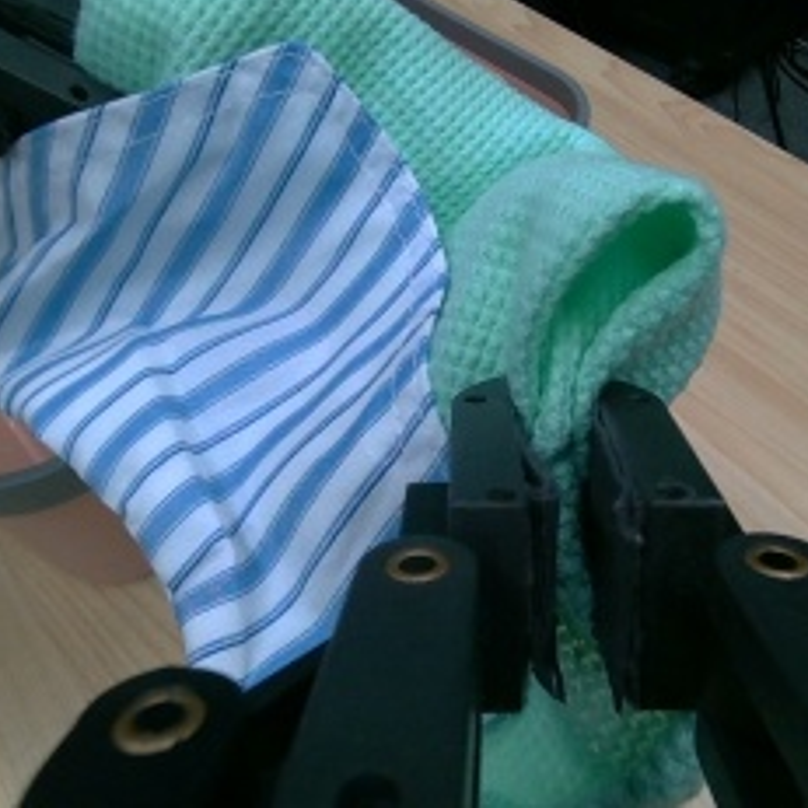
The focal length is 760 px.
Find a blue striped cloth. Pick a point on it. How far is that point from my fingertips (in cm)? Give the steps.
Where the fingertips would meet: pixel (545, 432), depth: about 11.2 cm
Blue striped cloth: pixel (194, 330), depth: about 12.6 cm
Ahead = object depth - fingertip depth = 12.6 - 11.2 = 1.4 cm
Right of the fingertips: about -5.7 cm
Down from the fingertips: about -1.6 cm
Straight-line distance = sqrt(ahead^2 + right^2 + down^2) = sqrt(1.4^2 + (-5.7)^2 + (-1.6)^2) = 6.1 cm
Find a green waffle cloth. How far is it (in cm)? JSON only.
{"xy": [582, 232], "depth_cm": 9.6}
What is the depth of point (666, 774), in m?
0.087
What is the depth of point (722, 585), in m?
0.067
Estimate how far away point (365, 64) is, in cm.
12.5
